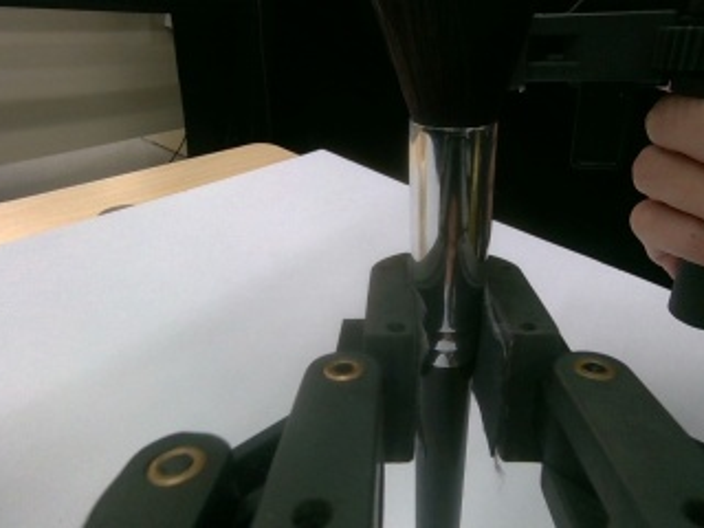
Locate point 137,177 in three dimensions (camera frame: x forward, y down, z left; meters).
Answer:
(0.530, -0.093, 0.226)

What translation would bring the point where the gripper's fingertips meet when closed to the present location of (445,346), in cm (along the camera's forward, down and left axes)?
(-3.0, 0.7, 0.4)

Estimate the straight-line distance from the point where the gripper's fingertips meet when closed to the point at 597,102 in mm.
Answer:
97

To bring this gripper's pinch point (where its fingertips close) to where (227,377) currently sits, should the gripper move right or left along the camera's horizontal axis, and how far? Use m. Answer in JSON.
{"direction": "left", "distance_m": 0.091}

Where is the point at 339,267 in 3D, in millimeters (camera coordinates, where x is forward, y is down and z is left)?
(393, 3, 9)

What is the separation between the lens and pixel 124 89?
1599 millimetres

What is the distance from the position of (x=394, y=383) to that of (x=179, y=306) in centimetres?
28.7

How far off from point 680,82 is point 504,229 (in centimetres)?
35.0

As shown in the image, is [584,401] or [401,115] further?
[401,115]

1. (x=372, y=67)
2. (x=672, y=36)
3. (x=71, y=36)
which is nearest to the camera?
(x=672, y=36)

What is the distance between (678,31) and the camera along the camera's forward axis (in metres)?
0.129

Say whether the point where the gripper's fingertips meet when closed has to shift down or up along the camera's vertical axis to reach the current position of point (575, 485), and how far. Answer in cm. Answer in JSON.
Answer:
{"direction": "down", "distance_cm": 2.2}

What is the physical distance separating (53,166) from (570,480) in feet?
6.218

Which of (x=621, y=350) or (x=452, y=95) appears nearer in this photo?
(x=452, y=95)

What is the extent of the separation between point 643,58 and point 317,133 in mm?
1317

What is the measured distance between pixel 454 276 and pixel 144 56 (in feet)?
5.929

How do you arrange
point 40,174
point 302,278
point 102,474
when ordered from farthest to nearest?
point 40,174 → point 302,278 → point 102,474

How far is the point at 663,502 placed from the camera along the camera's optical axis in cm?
4.0

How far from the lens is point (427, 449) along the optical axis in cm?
9.7

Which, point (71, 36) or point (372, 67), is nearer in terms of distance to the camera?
point (372, 67)

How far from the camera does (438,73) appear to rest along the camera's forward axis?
0.060m

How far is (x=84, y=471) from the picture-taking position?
0.227 m

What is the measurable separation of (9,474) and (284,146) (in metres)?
1.373

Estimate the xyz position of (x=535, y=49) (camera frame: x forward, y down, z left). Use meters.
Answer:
(0.143, -0.067, -0.057)

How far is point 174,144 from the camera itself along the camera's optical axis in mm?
2010

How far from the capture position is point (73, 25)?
4.597 ft

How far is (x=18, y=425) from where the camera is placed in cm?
24.3
